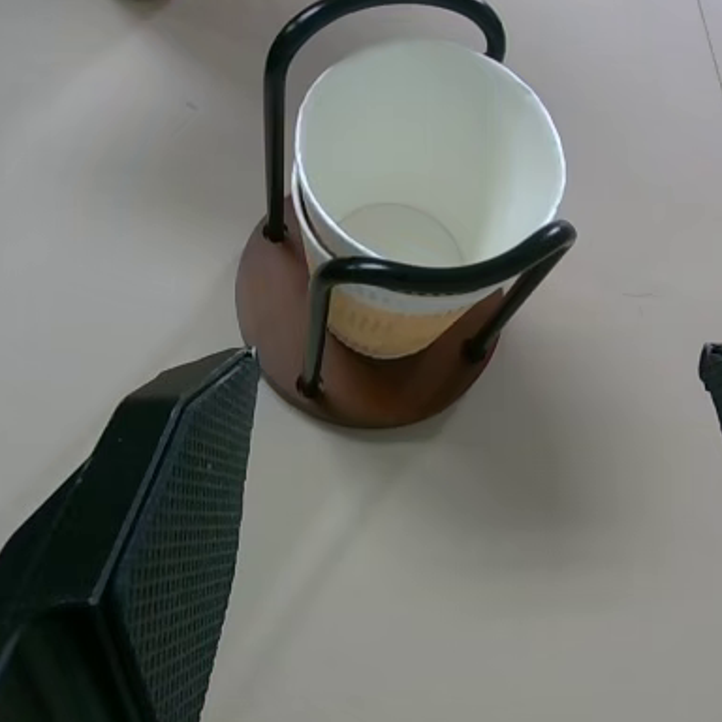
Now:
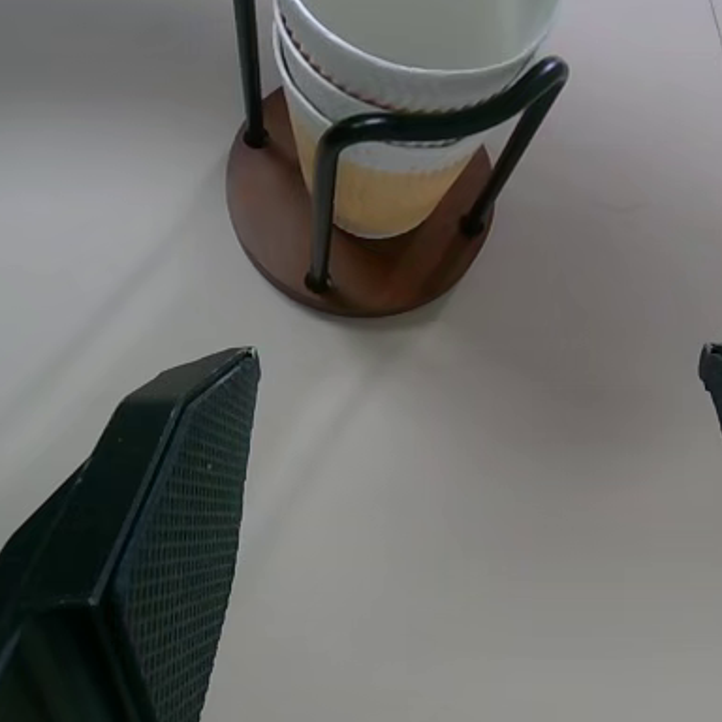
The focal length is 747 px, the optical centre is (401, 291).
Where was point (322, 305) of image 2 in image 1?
[320, 413]
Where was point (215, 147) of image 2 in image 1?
[231, 245]
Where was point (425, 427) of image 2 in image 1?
[418, 546]
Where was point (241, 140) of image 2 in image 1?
[259, 233]
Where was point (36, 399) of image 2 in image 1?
[30, 490]
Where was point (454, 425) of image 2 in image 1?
[447, 546]
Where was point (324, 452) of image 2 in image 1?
[313, 565]
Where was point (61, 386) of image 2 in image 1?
[55, 478]
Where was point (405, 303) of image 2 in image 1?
[406, 417]
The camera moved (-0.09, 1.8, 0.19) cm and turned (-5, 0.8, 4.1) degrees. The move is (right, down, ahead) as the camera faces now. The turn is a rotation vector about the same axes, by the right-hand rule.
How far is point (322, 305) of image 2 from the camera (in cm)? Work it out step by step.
In image 1: (320, 413)
Lens distortion: small
Without the rotation = (320, 413) rotated by (5, -0.8, -4.1) degrees = (317, 353)
Shift in y = 353 - 305 = 48 px
Pixels from centre = 353 - 291 = 62 px
Depth = (focal length * move down - pixels from centre * move ahead) / shift = (747 * 1.8 - 62 * 0.19) / 48 = (1344.6 - 11.78) / 48 = 1332.82 / 48 = 27.8 cm
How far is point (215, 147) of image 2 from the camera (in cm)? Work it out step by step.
In image 1: (231, 245)
Lens distortion: small
Without the rotation = (231, 245) rotated by (5, -0.8, -4.1) degrees = (213, 192)
Shift in y = 192 - 147 = 45 px
Pixels from centre = 192 - 291 = -99 px
Depth = (focal length * move down - pixels from centre * move ahead) / shift = (747 * 1.8 - (-99) * 0.19) / 45 = (1344.6 - (-18.81)) / 45 = 1363.41 / 45 = 30.3 cm
